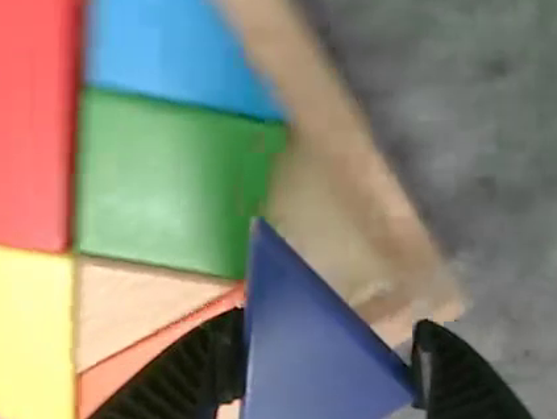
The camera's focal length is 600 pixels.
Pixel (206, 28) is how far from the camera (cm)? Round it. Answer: The camera sees pixel (206, 28) at a depth of 11cm.
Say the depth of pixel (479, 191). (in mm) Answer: The camera is separated from pixel (479, 191) by 129mm.
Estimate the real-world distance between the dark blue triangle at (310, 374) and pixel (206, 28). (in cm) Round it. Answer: A straight line from the dark blue triangle at (310, 374) to pixel (206, 28) would be 7cm long.
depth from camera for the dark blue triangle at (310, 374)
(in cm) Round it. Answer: The dark blue triangle at (310, 374) is at a depth of 11cm.
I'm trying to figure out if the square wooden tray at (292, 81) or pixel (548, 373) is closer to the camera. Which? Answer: In the depth comparison of the square wooden tray at (292, 81) and pixel (548, 373), the closer one is the square wooden tray at (292, 81).
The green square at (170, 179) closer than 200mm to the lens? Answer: yes
